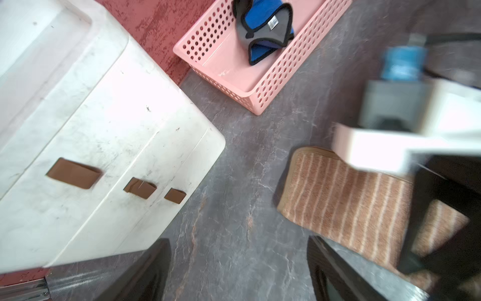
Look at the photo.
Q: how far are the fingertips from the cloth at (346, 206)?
22.5 cm.

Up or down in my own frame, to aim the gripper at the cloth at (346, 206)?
Down.

